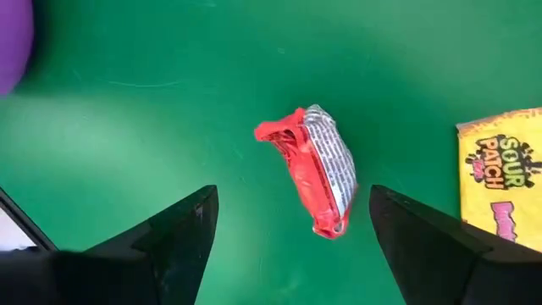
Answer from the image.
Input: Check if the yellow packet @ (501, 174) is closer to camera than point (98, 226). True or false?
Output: True
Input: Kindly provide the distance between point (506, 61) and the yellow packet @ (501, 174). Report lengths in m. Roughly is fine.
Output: Approx. 0.05 m
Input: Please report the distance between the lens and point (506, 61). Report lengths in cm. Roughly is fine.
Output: Approx. 11 cm
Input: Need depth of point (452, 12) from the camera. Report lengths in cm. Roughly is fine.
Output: Approx. 11 cm
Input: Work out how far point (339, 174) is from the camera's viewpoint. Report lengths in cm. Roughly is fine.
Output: Approx. 12 cm
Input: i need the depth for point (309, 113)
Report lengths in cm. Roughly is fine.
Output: Approx. 12 cm
